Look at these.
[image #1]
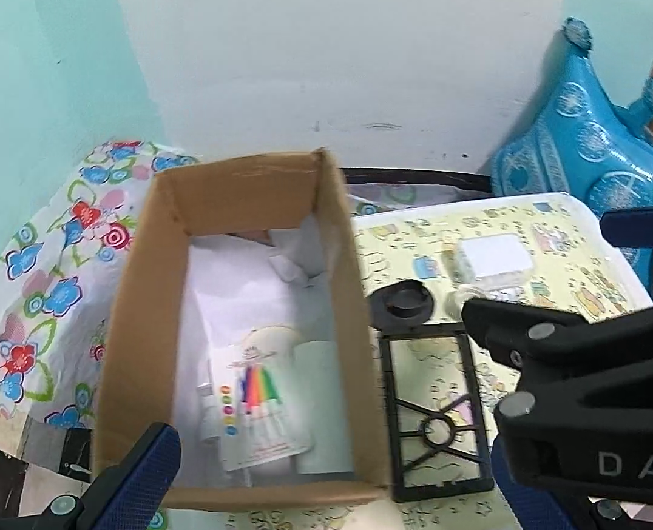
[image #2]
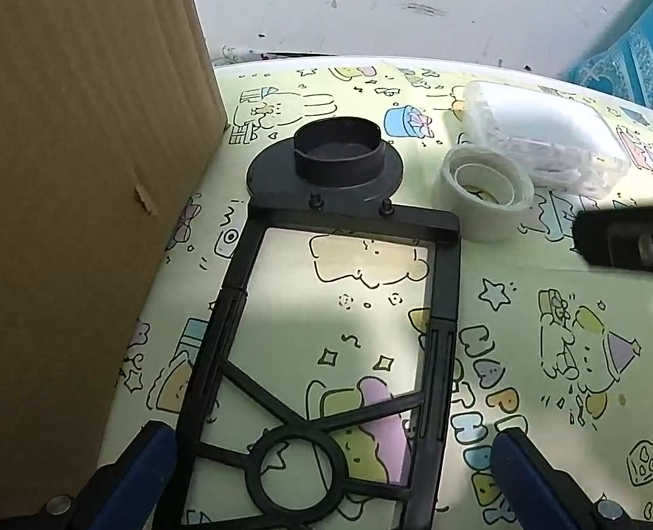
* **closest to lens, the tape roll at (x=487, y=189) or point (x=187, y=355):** point (x=187, y=355)
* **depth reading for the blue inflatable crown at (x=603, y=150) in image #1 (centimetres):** 42.5
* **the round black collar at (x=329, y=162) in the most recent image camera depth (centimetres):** 15.8
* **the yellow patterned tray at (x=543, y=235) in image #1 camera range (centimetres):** 42.4
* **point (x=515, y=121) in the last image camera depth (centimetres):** 15.3
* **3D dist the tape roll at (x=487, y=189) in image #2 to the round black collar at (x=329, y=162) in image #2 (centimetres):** 7.6
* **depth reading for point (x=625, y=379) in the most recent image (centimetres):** 12.2
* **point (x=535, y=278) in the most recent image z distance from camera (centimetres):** 14.8
